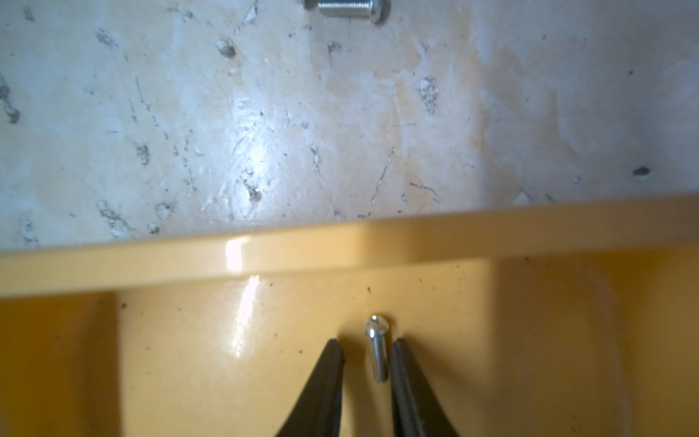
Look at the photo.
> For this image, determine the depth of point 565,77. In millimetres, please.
89
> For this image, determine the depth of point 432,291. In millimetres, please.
92
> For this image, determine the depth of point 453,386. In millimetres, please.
93
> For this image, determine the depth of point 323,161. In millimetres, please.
95
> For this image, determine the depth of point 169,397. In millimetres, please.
98
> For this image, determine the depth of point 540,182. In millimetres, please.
91
